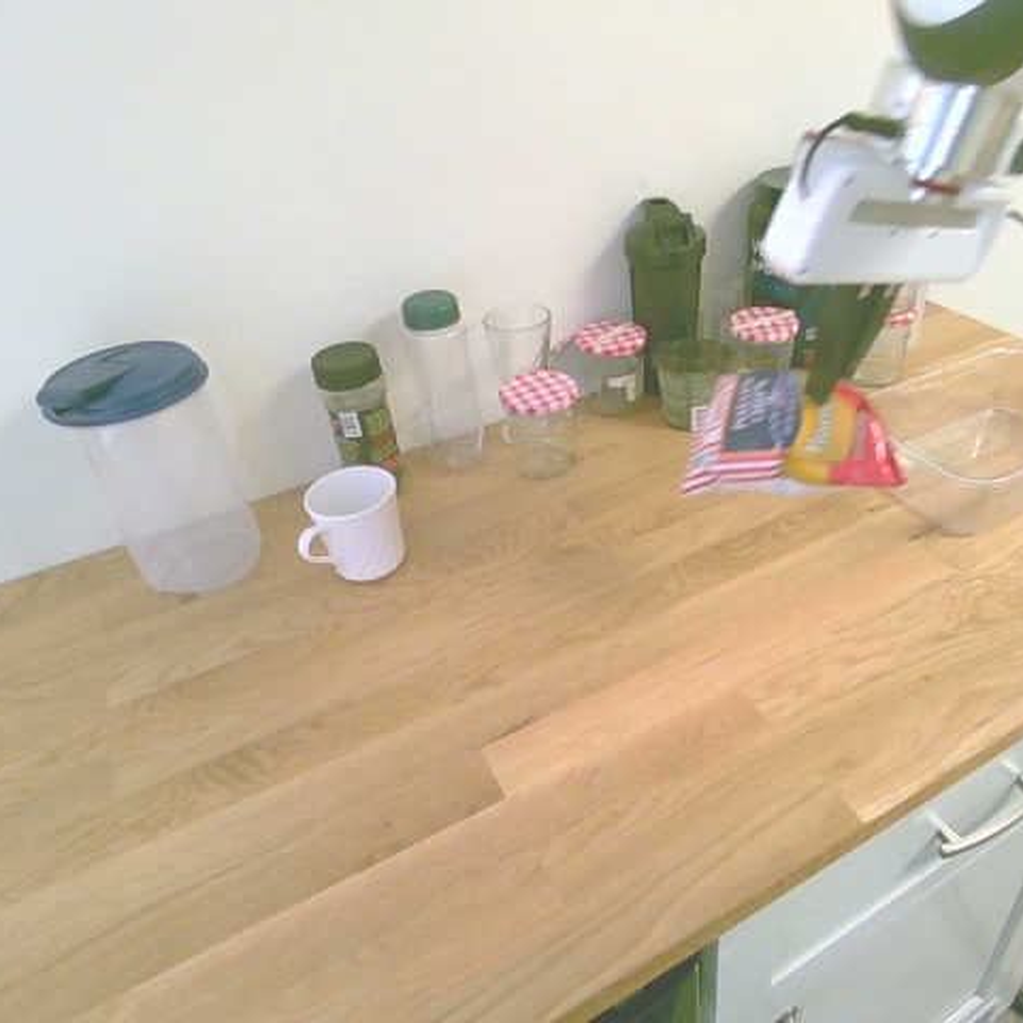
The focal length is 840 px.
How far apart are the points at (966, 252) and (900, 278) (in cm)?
6.5
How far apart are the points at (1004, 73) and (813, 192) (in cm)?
12.6
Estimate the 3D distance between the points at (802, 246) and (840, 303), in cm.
9.2
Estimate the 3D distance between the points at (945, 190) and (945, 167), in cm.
2.4
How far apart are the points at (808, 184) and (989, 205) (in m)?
0.17
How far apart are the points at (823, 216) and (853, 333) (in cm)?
11.8
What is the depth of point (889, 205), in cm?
52.3
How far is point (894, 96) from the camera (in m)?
0.50
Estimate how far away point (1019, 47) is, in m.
0.36
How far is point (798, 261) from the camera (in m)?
0.51
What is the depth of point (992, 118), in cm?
48.6
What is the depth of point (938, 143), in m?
0.49
